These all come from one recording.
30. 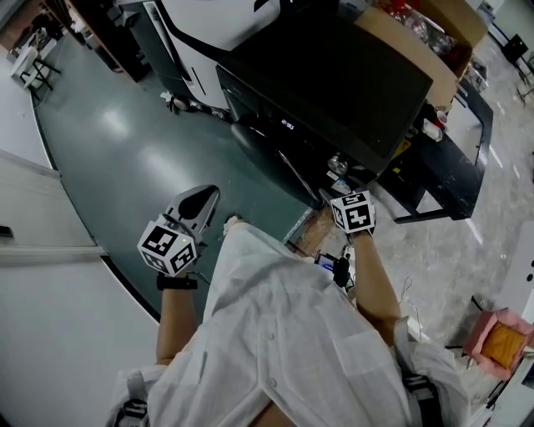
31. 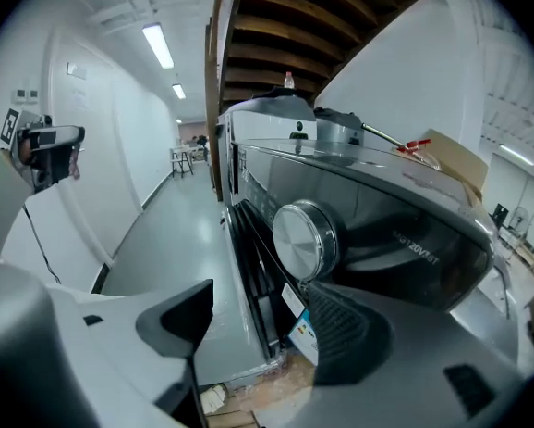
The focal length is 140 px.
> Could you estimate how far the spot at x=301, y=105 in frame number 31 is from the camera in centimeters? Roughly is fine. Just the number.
64
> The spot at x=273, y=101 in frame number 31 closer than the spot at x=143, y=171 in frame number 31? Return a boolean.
True
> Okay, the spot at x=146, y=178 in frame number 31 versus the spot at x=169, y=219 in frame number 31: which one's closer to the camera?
spot at x=169, y=219 in frame number 31
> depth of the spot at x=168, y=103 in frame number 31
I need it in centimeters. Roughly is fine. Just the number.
269
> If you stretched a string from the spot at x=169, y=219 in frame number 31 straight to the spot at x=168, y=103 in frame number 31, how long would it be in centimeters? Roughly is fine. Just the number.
361
